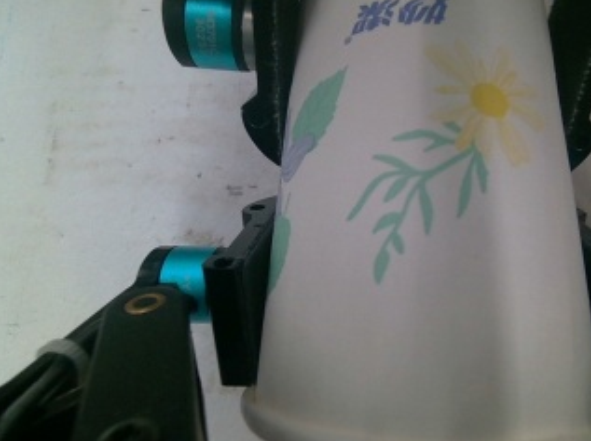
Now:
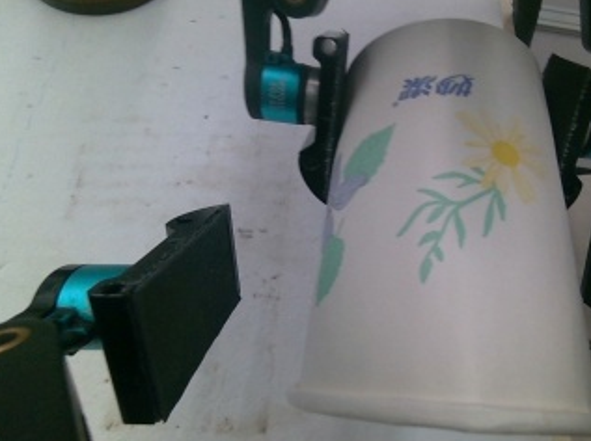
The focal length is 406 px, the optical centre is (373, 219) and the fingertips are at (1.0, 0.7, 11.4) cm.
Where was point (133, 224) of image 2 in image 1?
[117, 186]
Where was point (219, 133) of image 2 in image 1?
[198, 82]
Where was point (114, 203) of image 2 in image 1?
[94, 165]
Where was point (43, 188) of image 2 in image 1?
[18, 153]
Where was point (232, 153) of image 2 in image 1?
[214, 104]
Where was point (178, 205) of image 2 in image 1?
[161, 164]
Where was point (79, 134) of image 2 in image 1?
[48, 92]
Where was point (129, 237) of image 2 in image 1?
[115, 201]
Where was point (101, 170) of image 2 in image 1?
[76, 129]
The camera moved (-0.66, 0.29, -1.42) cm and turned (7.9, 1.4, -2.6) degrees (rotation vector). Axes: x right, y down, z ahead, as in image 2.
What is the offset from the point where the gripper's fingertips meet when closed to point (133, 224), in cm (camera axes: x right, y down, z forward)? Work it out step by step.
Match in image 1: (117, 186)
Lens distortion: small
Without the rotation = (117, 186) rotated by (-7.9, -1.4, 2.6) degrees = (104, 230)
Parallax in x = 104 - 133 = -29 px
Pixels from centre = 104 - 373 = -269 px
Depth = (focal length * move right - pixels from centre * move ahead) / parallax = (406 * (-0.66) - (-269) * (-1.42)) / (-29) = (-267.96 - 381.98) / (-29) = -649.94 / (-29) = 22.4 cm
Right of the camera = (x - centre x) * depth / focal length = (133 - 373) * 22.4 / 406 = -13.2 cm
Down from the camera = (y - centre y) * depth / focal length = (224 - 219) * 22.4 / 406 = 0.3 cm
From the fingertips = (right, down, depth) - fingertips = (-13.2, 0.3, 22.4) - (1.0, 0.7, 11.4) = (-14.2, -0.4, 11.0) cm
Between the fingers? no
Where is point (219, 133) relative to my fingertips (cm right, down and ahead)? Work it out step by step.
Match in image 1: (198, 82)
Lens distortion: small
Without the rotation = (198, 82) rotated by (-7.9, -1.4, 2.6) degrees = (198, 133)
Parallax in x = 198 - 219 = -21 px
Pixels from centre = 198 - 373 = -175 px
Depth = (focal length * move right - pixels from centre * move ahead) / parallax = (406 * (-0.66) - (-175) * (-1.42)) / (-21) = (-267.96 - 248.5) / (-21) = -516.46 / (-21) = 24.6 cm
Right of the camera = (x - centre x) * depth / focal length = (219 - 373) * 24.6 / 406 = -9.3 cm
Down from the camera = (y - centre y) * depth / focal length = (133 - 219) * 24.6 / 406 = -5.2 cm
From the fingertips = (right, down, depth) - fingertips = (-9.3, -5.2, 24.6) - (1.0, 0.7, 11.4) = (-10.3, -5.9, 13.2) cm
Between the fingers? no
